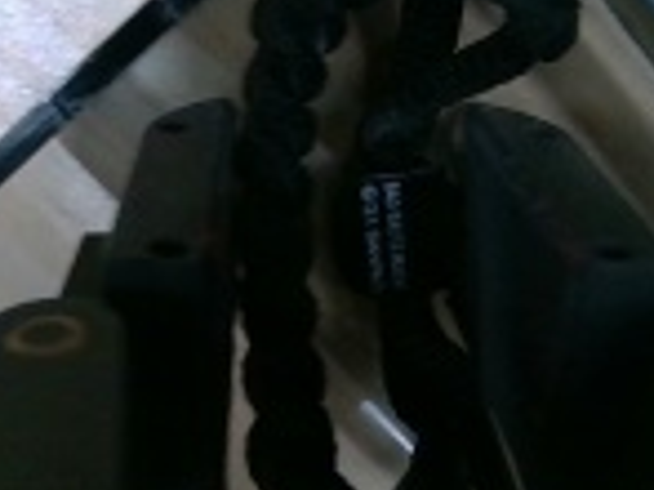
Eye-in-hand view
What's the camera's distance to point (x=282, y=238) (centimetres)?
8.4
What's the camera depth reading for point (x=375, y=331) (centimetres)?
10.0
Going by depth from the camera, is point (x=11, y=336) the nearer one relative to point (x=393, y=474)?
yes
Please estimate how far point (x=531, y=175) lies from point (x=553, y=118). Measure in centimetres.
2.1
Looking at this photo, what's the depth of point (x=273, y=162) (centimetres)?
8.3
Depth estimate for point (x=553, y=118), please. Measure in centimetres.
10.1
